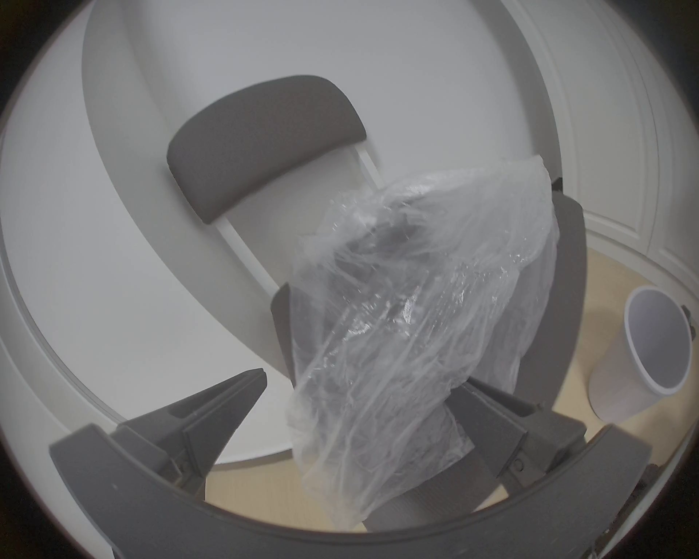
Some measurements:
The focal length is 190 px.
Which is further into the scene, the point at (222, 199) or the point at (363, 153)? The point at (363, 153)
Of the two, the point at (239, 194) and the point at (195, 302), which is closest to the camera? The point at (195, 302)
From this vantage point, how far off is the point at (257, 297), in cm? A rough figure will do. 34 cm
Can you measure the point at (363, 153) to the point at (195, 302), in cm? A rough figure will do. 43 cm
